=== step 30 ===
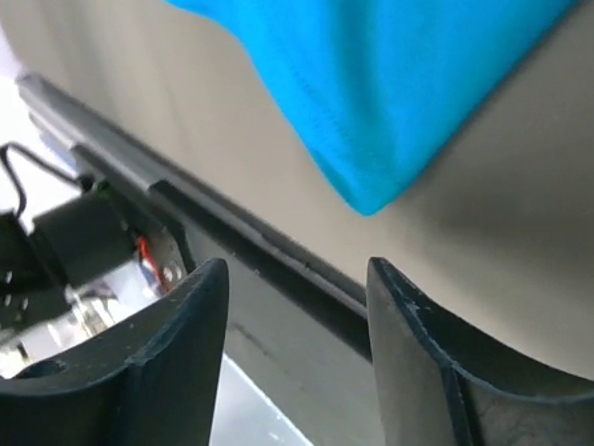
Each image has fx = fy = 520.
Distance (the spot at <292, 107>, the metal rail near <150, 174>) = 22.2 centimetres.
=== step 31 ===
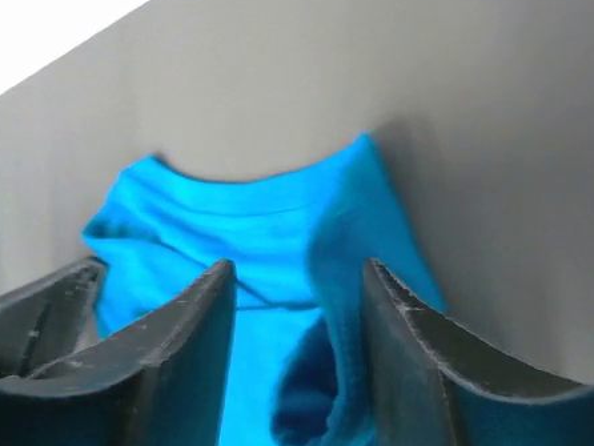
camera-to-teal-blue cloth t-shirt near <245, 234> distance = 22.6 centimetres.
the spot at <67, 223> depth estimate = 35.5 centimetres.
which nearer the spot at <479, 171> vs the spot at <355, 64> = The spot at <479, 171>.
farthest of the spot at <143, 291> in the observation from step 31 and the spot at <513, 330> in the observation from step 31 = The spot at <143, 291> in the observation from step 31.
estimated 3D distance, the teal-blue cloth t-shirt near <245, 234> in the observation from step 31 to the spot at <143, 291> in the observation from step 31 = 8.7 centimetres.
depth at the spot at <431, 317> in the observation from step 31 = 10.0 centimetres.
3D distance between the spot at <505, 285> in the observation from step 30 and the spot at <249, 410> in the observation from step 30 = 31.9 centimetres.
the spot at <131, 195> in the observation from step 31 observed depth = 28.2 centimetres.
